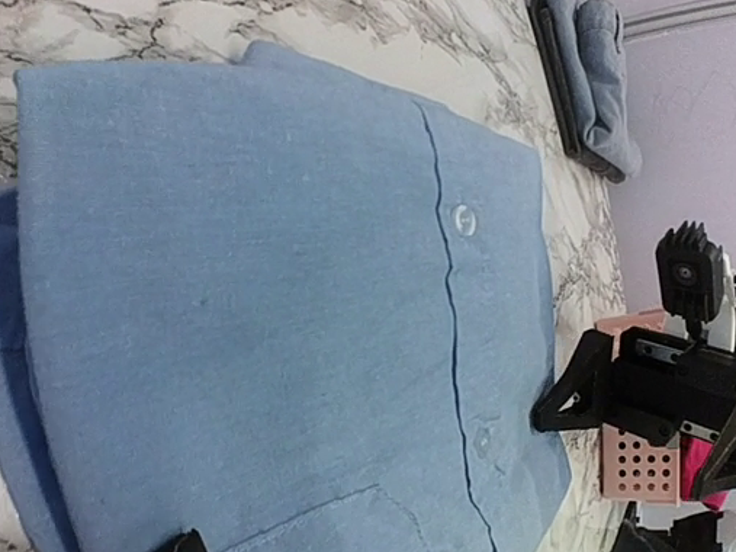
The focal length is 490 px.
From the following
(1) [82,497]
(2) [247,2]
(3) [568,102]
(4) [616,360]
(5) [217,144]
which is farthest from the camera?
(3) [568,102]

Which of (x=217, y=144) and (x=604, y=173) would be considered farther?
(x=604, y=173)

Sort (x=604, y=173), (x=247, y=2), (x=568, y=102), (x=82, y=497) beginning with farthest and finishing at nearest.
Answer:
(x=604, y=173)
(x=568, y=102)
(x=247, y=2)
(x=82, y=497)

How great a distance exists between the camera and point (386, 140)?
14.7 cm

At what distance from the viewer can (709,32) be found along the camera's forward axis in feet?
1.97

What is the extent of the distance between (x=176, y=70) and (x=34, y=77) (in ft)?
0.10

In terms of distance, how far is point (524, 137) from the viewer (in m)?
0.37

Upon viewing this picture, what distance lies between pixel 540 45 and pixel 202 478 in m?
0.52

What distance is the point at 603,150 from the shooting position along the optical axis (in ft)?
1.57

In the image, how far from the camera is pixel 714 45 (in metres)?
0.60

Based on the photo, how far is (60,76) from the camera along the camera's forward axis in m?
0.08

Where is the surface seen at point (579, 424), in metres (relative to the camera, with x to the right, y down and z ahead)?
(0.133, 0.093, 0.279)

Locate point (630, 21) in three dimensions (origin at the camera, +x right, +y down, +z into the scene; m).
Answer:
(0.419, -0.429, 0.651)

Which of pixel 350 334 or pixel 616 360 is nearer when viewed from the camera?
pixel 350 334

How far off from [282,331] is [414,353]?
5.5 centimetres

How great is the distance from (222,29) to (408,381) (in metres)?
0.13

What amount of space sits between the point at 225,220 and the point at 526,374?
0.18m

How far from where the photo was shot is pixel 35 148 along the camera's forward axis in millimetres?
73

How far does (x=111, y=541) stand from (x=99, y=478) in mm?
14

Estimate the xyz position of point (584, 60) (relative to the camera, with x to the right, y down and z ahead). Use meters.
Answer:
(0.235, -0.245, 0.474)

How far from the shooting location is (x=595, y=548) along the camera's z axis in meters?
0.41

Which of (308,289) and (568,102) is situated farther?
(568,102)

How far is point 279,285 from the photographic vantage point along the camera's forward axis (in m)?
0.12
